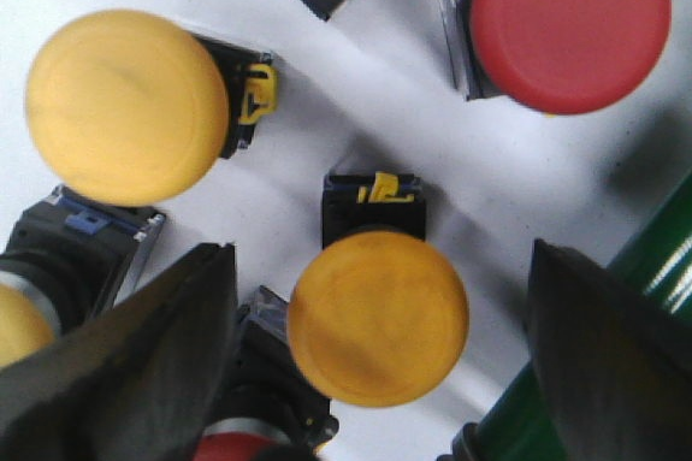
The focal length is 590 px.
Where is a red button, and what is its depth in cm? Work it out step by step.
Pixel: (571, 10)
Opposite edges: (471, 13), (669, 13)
Size in pixels = 669 - 471 = 198 px
Physical size ~ 3.8 cm
Distance from the camera = focal length * physical size / size in pixels = 590 * 3.8 / 198 = 11.3 cm
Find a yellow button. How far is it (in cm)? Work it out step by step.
Pixel: (129, 108)
Opposite edges: (127, 11), (127, 205)
Size in pixels = 205 - 11 = 194 px
Physical size ~ 3.8 cm
Distance from the camera = focal length * physical size / size in pixels = 590 * 3.8 / 194 = 11.6 cm
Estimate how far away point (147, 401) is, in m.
0.076
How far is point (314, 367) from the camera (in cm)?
12.3
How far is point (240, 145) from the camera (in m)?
0.168
